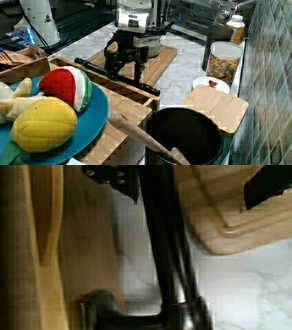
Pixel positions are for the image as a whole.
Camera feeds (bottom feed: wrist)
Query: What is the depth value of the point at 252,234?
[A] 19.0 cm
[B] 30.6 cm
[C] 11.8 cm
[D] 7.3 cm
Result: [A]
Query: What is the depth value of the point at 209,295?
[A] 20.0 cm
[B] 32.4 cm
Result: [A]
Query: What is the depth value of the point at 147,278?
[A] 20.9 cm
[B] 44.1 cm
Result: [A]
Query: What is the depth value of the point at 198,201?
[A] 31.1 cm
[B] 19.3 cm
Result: [B]
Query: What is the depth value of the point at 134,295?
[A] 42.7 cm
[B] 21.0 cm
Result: [B]
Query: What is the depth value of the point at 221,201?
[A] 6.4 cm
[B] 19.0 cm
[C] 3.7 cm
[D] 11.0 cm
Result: [B]
